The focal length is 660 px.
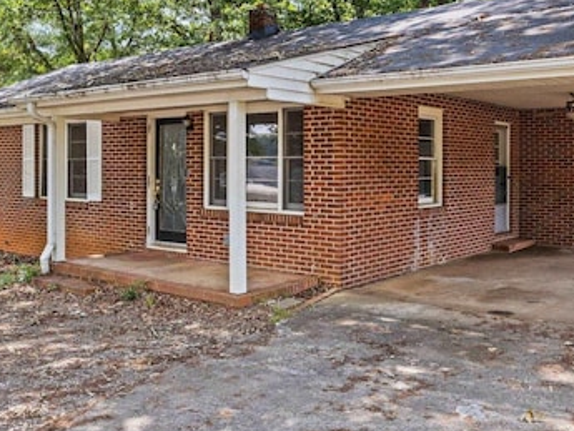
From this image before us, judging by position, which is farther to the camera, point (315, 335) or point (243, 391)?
point (315, 335)

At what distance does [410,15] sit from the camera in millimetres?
9880

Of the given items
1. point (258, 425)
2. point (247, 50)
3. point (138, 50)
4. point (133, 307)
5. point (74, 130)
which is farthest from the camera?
point (138, 50)

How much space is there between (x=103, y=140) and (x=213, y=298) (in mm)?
4555

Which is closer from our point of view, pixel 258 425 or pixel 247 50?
pixel 258 425

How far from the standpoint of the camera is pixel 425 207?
9009 mm

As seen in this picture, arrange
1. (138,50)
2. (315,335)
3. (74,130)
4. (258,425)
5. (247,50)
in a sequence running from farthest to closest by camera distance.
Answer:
(138,50) → (74,130) → (247,50) → (315,335) → (258,425)

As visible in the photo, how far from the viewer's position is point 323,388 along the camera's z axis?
15.4 ft

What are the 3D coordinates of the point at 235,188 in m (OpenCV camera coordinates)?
(-0.54, -0.29, 7.04)

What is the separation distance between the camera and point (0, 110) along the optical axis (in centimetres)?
1141

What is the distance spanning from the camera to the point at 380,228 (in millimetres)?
8211

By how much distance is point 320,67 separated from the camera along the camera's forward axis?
723 cm

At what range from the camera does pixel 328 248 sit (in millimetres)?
7708

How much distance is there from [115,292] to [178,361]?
3.00 metres

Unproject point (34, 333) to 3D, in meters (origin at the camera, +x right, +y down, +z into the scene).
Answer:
(-2.44, 1.13, 6.59)

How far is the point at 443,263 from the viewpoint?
9.32 m

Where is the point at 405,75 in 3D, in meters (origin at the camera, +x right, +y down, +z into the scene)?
(1.16, -1.37, 6.31)

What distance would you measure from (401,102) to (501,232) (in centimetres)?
406

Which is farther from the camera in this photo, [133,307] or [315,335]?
[133,307]

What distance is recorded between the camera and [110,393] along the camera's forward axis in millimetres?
4757

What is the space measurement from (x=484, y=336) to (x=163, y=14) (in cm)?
1717

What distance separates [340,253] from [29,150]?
698 centimetres

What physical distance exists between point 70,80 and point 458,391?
909 centimetres
